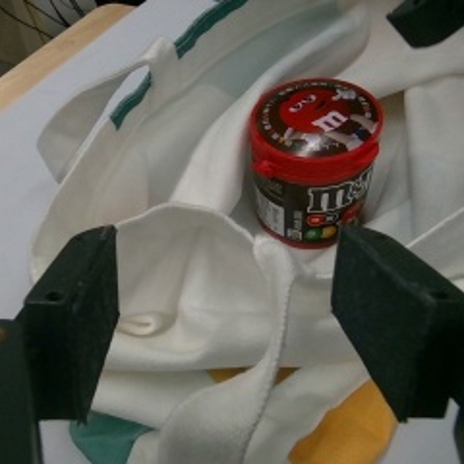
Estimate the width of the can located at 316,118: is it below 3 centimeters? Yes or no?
No
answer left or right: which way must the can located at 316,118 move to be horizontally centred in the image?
Left
